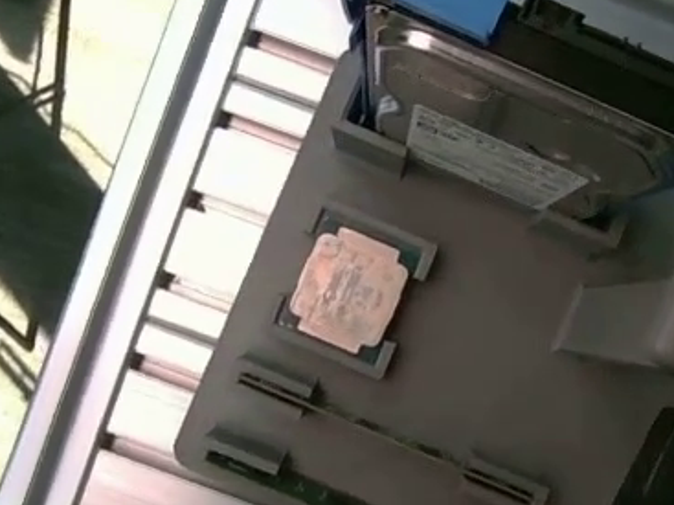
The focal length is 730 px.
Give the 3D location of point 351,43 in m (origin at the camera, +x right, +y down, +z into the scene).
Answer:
(0.005, -0.060, 0.214)

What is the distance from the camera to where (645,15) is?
0.338m

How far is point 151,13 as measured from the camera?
1.233 metres

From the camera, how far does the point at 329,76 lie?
1.125ft

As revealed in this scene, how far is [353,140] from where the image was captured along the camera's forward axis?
305 millimetres

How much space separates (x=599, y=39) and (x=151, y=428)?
0.256 m

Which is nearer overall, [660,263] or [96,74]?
[660,263]

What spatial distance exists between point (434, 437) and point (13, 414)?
1.059 m

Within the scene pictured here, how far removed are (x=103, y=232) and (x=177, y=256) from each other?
1.42 inches

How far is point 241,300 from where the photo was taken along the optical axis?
0.334 m

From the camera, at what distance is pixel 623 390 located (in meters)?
0.317

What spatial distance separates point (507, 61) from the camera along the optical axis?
7.28 inches

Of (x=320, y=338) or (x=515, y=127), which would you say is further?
(x=320, y=338)

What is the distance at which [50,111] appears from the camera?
123.1cm

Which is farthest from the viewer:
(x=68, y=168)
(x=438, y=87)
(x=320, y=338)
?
(x=68, y=168)

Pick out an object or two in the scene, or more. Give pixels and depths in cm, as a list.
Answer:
- processor chip (349,289): 31.6 cm
- silver hard drive (513,123): 21.3 cm

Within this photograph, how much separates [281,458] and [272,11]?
0.205 meters

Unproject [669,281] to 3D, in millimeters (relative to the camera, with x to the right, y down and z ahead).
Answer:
(96, 8, 201)
